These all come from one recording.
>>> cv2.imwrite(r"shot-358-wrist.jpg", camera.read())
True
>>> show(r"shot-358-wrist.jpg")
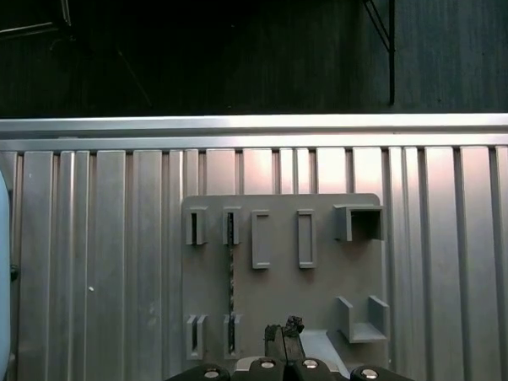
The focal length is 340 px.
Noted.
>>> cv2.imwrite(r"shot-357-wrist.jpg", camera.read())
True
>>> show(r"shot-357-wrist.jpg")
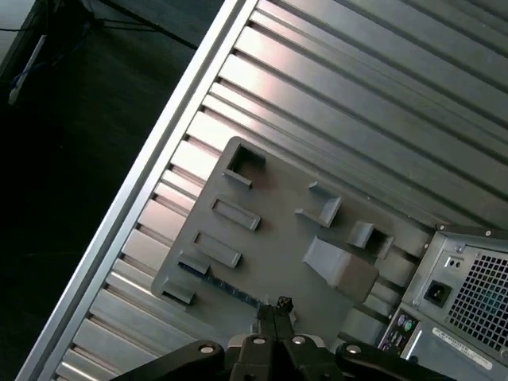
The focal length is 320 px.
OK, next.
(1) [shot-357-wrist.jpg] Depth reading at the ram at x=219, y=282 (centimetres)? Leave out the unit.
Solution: 35.4
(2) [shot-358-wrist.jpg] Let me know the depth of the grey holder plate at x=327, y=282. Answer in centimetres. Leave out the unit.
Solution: 34.6
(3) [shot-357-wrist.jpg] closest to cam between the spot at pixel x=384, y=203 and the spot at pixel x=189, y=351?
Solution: spot at pixel x=189, y=351
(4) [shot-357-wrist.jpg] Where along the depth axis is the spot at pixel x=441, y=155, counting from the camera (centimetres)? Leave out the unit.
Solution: 38.0
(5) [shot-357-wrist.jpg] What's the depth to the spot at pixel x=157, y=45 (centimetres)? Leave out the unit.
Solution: 121.9
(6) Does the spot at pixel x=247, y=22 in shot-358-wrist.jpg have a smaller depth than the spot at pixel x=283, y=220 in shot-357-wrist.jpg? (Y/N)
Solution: N.
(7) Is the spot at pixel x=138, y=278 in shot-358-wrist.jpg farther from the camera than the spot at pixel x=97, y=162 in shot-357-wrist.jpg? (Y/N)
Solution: N.
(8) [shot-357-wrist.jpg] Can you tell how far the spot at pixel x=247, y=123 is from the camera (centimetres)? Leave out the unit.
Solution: 37.8
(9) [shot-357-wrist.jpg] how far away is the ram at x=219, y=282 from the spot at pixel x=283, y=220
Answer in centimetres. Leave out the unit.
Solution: 10.1
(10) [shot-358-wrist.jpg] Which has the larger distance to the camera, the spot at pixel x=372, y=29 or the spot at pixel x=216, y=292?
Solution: spot at pixel x=372, y=29
